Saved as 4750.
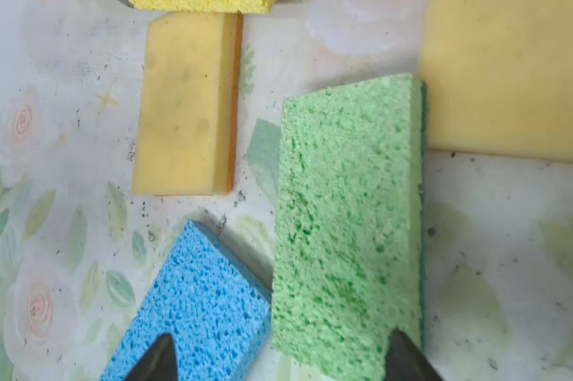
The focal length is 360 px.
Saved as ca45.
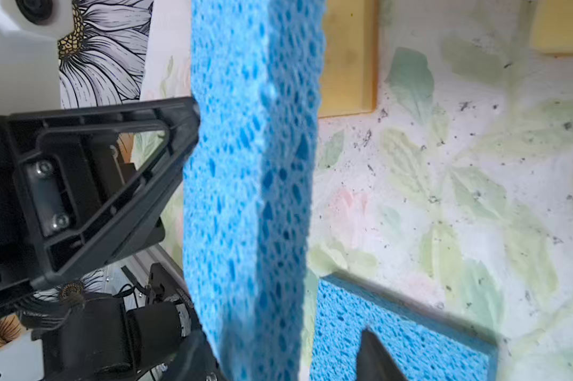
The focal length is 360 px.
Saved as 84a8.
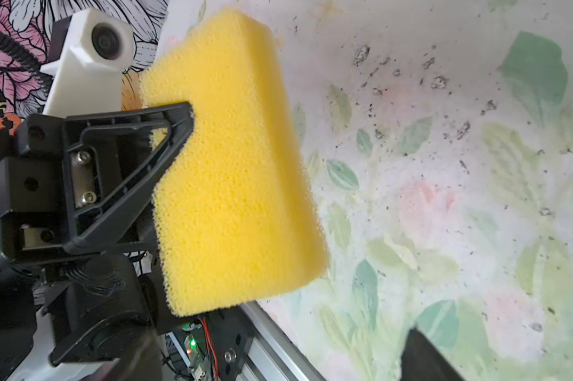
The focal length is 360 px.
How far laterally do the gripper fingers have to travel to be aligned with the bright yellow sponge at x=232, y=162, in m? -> 0.018 m to the left
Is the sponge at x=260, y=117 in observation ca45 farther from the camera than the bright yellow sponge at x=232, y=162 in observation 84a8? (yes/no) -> no
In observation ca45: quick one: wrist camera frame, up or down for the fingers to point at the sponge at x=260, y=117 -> up
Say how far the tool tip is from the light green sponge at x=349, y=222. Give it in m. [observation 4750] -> roughly 0.066 m
